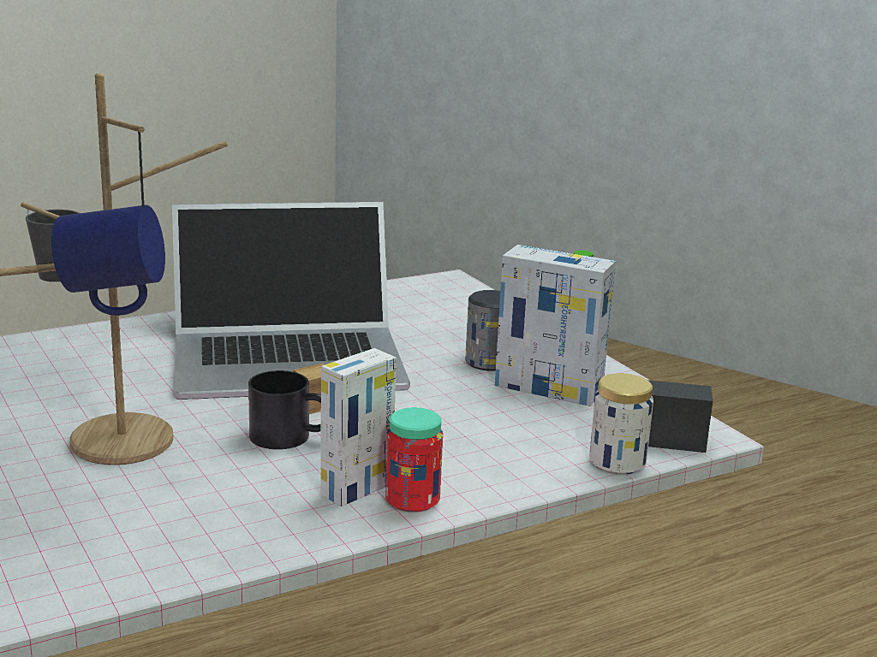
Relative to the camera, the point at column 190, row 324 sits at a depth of 1.9 m.
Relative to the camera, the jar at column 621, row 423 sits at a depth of 1.5 m.
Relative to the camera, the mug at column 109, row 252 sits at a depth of 1.4 m.
